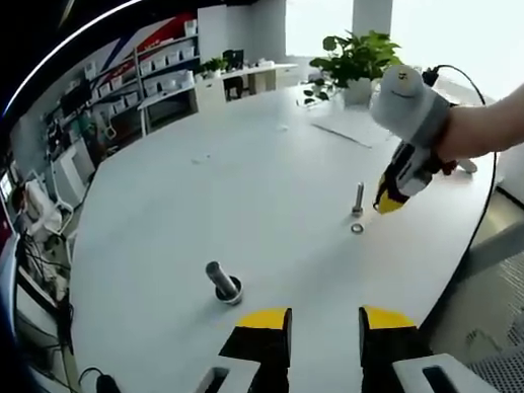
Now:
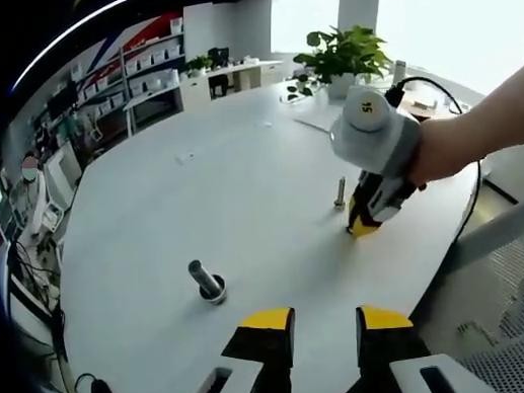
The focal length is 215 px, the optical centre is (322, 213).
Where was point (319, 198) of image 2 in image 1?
[337, 203]
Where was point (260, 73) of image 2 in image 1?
[275, 76]
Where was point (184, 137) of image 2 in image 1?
[201, 138]
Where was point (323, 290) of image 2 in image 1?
[339, 294]
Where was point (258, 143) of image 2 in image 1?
[275, 146]
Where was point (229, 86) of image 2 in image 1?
[244, 88]
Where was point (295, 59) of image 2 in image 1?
[311, 63]
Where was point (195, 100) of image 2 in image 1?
[210, 102]
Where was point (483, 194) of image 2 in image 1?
[496, 203]
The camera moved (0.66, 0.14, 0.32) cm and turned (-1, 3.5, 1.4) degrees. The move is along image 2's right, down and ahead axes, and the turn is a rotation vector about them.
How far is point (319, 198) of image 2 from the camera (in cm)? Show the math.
Match in image 1: (337, 203)
Lens distortion: small
Without the rotation = (337, 203) rotated by (1, -3.5, -1.4) degrees = (324, 199)
Parallax in x = 324 - 319 = 5 px, too small to triangulate
Depth by eye: about 37.4 cm
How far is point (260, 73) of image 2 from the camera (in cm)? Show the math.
Match in image 1: (275, 76)
Lens distortion: too large to triangulate
Depth by eye: about 260.2 cm
